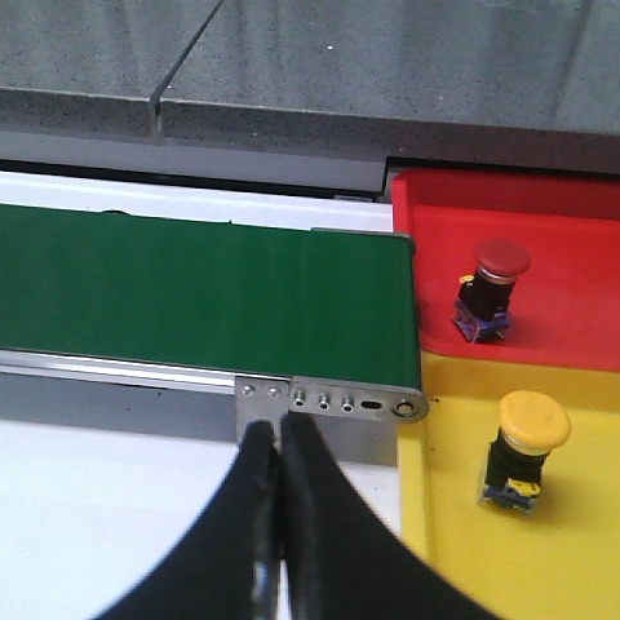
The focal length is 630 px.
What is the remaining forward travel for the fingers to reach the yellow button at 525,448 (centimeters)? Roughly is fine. 19
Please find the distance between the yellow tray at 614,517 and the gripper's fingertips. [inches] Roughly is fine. 14
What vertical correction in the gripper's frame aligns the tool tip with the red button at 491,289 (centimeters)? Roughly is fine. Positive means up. -8
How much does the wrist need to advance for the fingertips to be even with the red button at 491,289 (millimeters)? 329
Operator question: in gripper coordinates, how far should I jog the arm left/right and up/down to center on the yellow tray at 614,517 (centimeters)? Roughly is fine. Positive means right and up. (20, -19)
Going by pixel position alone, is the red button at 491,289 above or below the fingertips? above
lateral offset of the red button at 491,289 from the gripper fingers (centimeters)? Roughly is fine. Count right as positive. 15
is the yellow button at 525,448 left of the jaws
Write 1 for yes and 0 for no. 0
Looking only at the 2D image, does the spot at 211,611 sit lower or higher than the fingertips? lower
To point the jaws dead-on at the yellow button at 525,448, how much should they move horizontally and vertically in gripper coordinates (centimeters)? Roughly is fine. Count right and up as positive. (13, -13)
